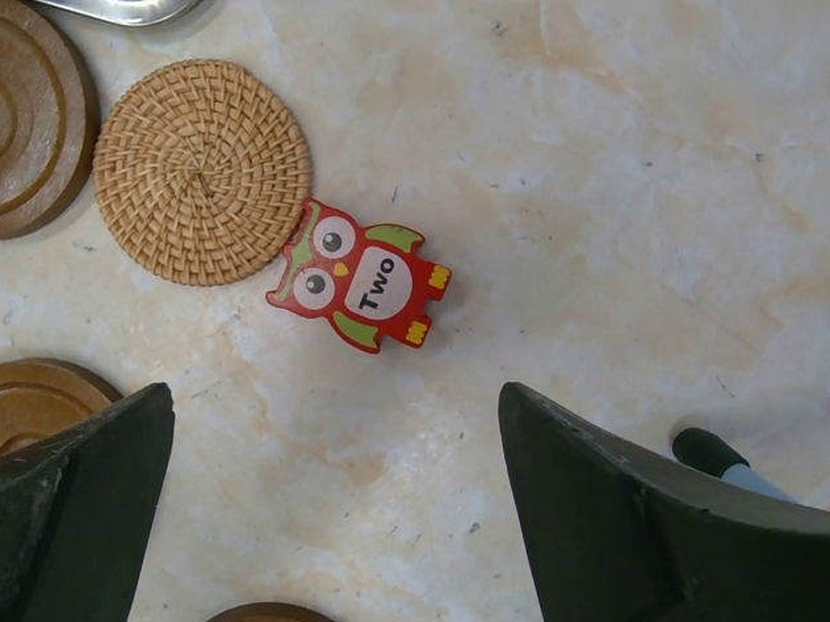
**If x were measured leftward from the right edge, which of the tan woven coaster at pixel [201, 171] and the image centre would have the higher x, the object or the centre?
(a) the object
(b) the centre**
a

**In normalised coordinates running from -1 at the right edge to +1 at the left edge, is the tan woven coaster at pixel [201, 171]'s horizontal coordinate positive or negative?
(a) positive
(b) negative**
a

